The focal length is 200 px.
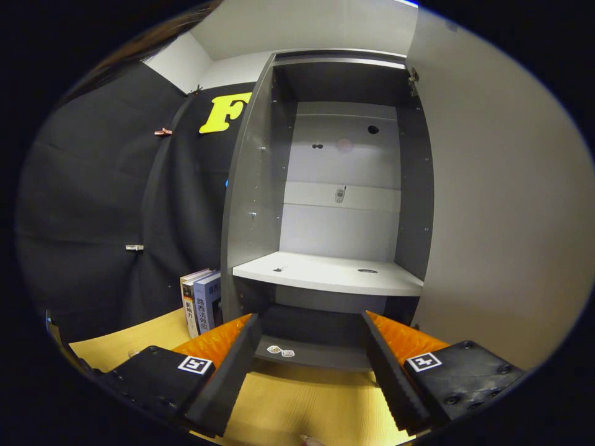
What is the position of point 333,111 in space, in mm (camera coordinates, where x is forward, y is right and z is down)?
(582, 117, -442)

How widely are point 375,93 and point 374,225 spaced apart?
49.3 centimetres

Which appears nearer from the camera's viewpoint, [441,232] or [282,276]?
[441,232]

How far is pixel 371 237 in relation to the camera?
546mm

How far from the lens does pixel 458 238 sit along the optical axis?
0.20 m

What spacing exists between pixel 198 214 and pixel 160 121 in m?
0.67

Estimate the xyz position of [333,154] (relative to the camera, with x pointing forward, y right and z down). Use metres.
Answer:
(0.576, 0.110, -0.242)

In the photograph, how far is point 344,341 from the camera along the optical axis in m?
0.39

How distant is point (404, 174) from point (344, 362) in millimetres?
555

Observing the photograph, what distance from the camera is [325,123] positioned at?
0.59 metres

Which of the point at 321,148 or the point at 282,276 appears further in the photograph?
the point at 321,148

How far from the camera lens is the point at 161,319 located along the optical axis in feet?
1.52

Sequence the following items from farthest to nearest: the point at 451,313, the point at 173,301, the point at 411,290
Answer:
1. the point at 173,301
2. the point at 411,290
3. the point at 451,313

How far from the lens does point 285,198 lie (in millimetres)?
599

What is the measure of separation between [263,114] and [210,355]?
0.47 meters

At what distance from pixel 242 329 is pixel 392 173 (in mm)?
592

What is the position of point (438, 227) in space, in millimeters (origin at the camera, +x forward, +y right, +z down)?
(256, 221, 7)

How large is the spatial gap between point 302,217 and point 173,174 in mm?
686

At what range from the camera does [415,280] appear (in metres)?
0.33

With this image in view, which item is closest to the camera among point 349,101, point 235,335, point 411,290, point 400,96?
point 235,335

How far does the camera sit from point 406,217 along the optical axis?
1.514ft

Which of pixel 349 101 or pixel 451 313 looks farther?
pixel 349 101

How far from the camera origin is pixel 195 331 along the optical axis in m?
0.41
